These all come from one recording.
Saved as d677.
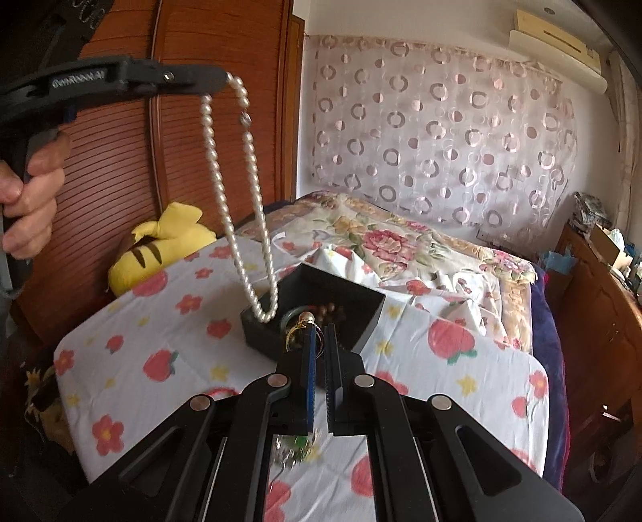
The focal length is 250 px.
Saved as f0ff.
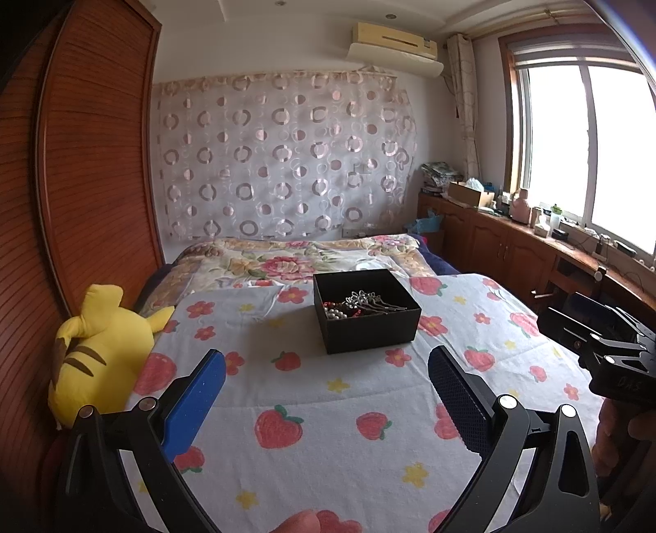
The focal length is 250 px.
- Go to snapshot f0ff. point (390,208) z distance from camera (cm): 225.0
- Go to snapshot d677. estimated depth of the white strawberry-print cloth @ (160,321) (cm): 31.6
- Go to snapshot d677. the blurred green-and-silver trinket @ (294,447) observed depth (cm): 19.2
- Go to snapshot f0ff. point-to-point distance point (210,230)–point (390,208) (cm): 165.4
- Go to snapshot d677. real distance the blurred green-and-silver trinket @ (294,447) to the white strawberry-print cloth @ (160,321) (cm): 26.8
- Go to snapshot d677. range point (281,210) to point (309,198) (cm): 24.7
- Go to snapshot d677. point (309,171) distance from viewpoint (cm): 226.8
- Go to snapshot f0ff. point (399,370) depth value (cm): 29.7
